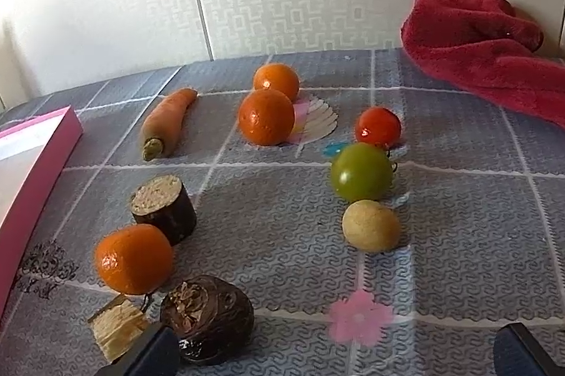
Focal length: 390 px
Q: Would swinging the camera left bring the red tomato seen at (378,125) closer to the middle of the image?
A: no
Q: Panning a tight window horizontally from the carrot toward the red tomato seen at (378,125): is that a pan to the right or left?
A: right
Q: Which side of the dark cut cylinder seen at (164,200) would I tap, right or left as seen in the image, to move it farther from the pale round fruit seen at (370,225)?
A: right
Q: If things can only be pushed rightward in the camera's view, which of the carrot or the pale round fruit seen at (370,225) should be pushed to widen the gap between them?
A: the pale round fruit
